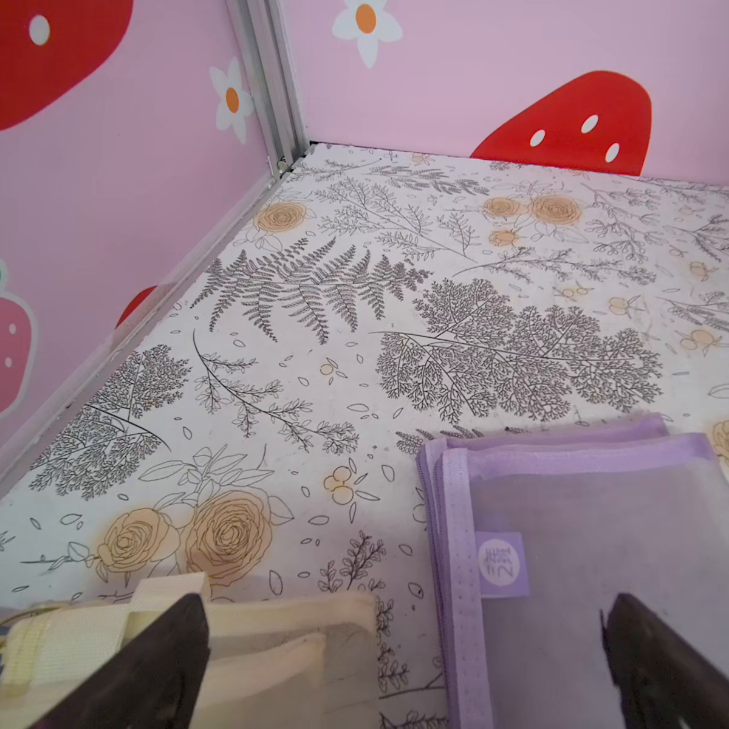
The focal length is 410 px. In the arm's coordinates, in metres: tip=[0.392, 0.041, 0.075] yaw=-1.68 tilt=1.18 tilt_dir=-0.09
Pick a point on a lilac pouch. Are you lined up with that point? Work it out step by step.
Lilac pouch: pixel (598, 520)
Spot straight below the gripper: (422, 658)
Offset right in the image ≈ 0.074 m
Offset up in the image ≈ 0.045 m
Image right, in the arm's axes = (cos(yaw), sin(yaw)) = (cos(-1.68), sin(-1.68)) = (-0.109, -0.994)
Image up, in the arm's axes = (-sin(yaw), cos(yaw)) = (0.994, -0.109)
Move = offset right × image right + offset up × image up = 0.074 × (-0.109, -0.994) + 0.045 × (0.994, -0.109) = (0.037, -0.078) m
Target = tip + move = (0.392, 0.041) + (0.037, -0.078) = (0.429, -0.037) m
Distance to move = √(0.037² + (-0.078)²) = 0.086 m
Lined up (within 0.02 m)? 0.086 ≥ 0.02, so no
